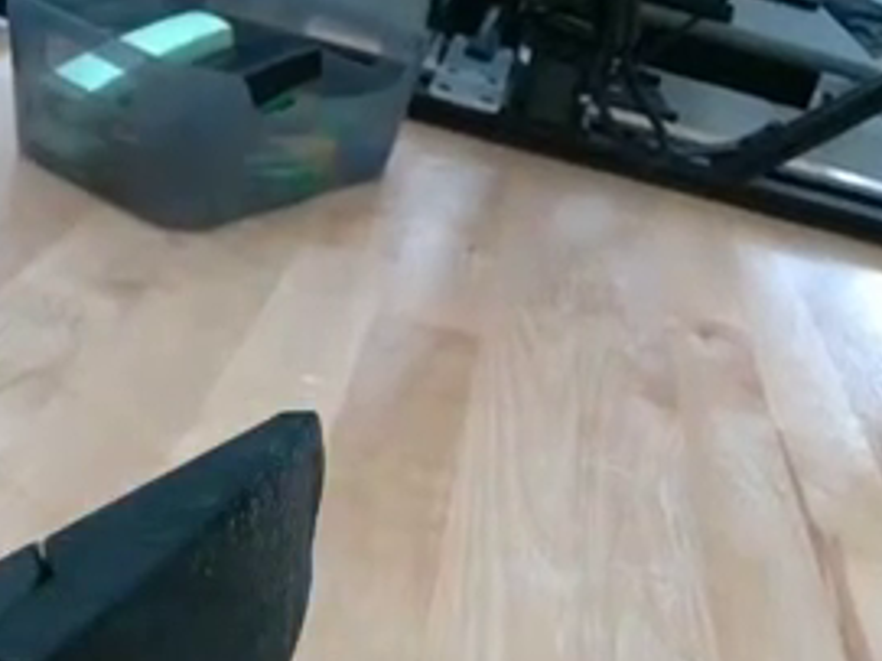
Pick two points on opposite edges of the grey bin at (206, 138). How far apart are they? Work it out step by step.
True size ≈ 19.5 cm
Edges: (17, 95), (404, 108)
Size in pixels = √((404 - 17)² + (108 - 95)²) = 387 px
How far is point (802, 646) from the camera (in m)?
0.35
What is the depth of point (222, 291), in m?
0.46
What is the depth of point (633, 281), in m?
0.58
